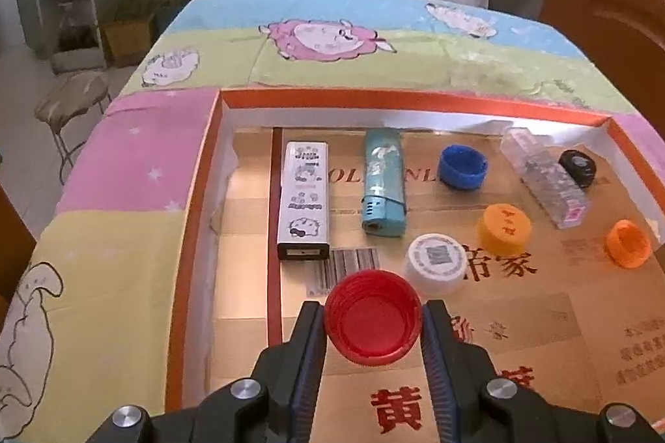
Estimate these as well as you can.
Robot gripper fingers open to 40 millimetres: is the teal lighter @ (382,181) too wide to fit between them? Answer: No
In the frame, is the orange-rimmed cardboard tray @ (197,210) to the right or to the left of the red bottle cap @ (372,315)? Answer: left
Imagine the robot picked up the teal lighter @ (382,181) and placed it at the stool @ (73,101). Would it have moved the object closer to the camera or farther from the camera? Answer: farther
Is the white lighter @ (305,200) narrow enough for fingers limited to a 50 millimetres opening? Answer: Yes
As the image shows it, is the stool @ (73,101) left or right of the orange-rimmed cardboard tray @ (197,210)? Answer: left
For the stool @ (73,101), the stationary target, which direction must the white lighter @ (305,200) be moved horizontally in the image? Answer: left
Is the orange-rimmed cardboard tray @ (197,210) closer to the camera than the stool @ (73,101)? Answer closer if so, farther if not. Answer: closer
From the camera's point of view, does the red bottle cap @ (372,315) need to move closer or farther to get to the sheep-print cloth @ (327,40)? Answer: farther
